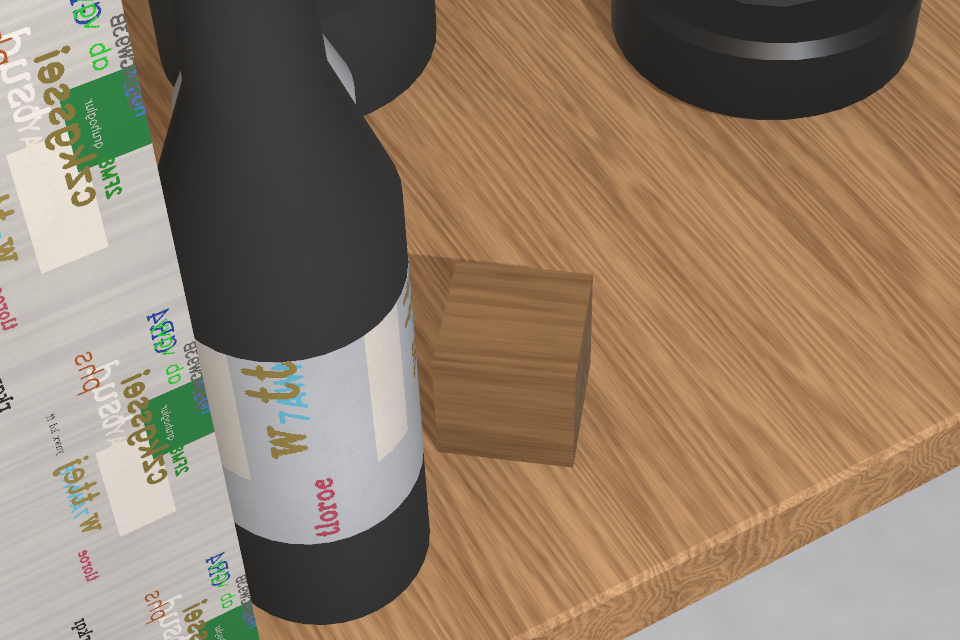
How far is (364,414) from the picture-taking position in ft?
1.526

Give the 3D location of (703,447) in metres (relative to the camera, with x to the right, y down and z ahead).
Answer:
(0.067, 0.038, 0.564)

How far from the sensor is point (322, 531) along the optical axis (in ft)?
1.618

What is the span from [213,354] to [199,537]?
46 mm

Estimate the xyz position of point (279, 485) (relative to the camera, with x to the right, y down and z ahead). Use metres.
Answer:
(-0.051, 0.042, 0.478)

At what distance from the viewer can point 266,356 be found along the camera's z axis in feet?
1.440

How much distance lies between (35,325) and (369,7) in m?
0.301

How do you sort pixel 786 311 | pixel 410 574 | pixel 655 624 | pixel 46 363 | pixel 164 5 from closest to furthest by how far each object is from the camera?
pixel 46 363
pixel 410 574
pixel 786 311
pixel 164 5
pixel 655 624

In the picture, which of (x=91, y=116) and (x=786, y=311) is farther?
(x=786, y=311)

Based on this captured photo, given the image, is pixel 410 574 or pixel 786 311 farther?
pixel 786 311

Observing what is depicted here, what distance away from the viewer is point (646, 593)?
1.777ft

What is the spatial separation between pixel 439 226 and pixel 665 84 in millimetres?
98

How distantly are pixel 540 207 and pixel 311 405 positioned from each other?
0.645 ft

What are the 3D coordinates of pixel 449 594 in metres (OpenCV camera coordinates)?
(-0.009, 0.077, 0.533)

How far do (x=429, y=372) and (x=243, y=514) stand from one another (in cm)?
10.8

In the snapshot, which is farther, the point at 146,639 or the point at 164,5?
the point at 164,5

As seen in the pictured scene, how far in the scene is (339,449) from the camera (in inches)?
18.48

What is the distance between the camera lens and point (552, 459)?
1.834 ft

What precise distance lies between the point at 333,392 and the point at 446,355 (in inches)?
3.48

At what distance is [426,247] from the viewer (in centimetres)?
62.1

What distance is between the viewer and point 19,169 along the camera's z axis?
0.325 m

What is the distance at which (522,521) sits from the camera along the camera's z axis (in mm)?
548

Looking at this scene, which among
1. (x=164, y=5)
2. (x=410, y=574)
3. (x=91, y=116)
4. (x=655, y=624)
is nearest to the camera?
(x=91, y=116)
